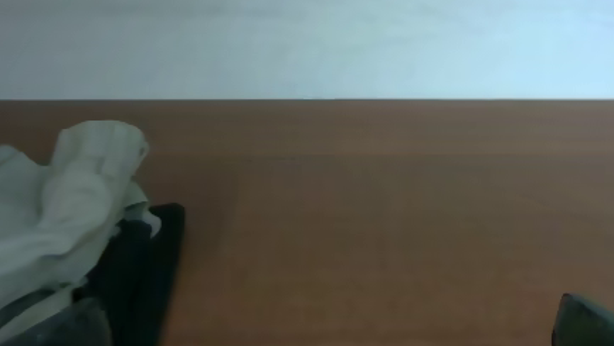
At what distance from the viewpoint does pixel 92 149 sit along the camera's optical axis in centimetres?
32.4

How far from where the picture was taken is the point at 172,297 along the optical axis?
0.333 m

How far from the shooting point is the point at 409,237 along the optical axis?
0.379m

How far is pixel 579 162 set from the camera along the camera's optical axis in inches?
18.41

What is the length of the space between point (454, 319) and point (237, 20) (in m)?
0.445

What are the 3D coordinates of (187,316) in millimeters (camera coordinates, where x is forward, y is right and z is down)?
(318, -79, 97)

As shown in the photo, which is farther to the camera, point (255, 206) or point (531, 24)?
point (531, 24)

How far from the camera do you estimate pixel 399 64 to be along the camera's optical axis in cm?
60.1

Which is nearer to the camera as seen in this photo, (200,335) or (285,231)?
(200,335)

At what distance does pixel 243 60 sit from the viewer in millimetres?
612

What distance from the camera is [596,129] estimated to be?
52.9 cm

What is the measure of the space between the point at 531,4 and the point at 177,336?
0.541 metres

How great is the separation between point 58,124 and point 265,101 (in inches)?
10.14

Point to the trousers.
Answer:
[9, 229]

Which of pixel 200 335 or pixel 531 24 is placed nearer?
pixel 200 335

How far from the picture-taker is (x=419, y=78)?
60.9cm

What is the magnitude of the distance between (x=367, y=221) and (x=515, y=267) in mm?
123

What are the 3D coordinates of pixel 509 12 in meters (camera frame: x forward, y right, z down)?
(0.557, 0.256, -0.203)
